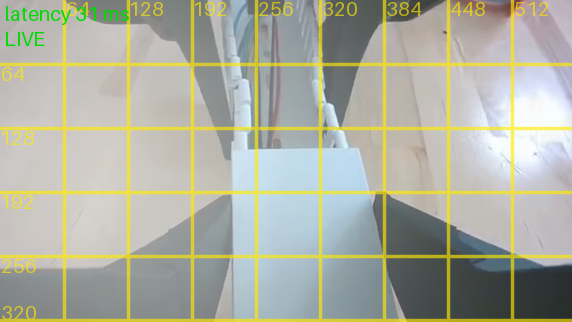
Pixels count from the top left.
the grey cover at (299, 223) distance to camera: 4 inches
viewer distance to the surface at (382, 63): 8 inches
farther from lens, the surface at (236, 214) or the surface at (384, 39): The surface at (384, 39)
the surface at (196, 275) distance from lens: 3 inches
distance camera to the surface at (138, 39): 8 inches
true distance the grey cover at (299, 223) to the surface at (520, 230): 5 inches
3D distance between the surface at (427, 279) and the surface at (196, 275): 2 inches
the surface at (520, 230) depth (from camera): 6 inches
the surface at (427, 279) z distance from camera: 3 inches
